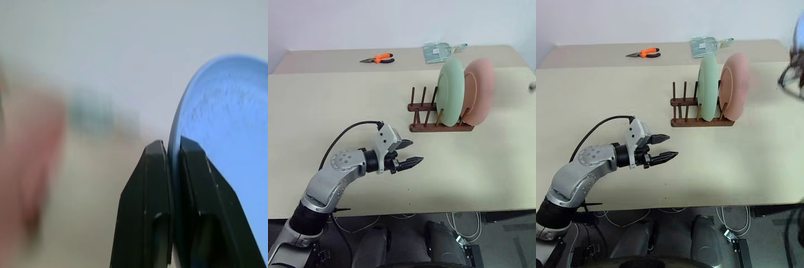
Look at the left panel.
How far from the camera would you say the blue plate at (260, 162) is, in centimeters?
14.4 centimeters
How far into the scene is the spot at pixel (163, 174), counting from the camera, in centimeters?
6.7 centimeters
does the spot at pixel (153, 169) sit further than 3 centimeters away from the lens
yep
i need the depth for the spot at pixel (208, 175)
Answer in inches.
2.8 inches
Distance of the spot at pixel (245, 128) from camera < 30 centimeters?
yep
